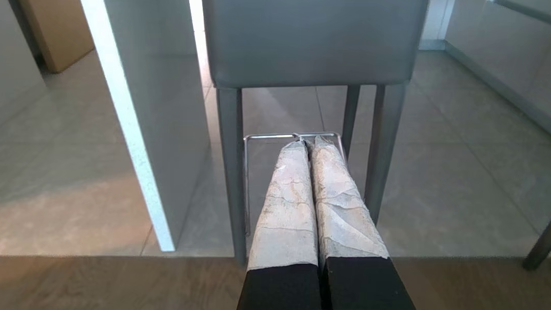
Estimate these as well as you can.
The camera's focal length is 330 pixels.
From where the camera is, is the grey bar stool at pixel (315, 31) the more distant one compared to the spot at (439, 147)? nope
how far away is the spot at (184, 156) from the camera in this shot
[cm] 108.6 centimetres
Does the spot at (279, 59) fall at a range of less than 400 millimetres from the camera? nope
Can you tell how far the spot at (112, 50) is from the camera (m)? 0.633 metres
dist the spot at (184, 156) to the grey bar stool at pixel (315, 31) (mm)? 666 millimetres
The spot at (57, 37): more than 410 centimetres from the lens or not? nope
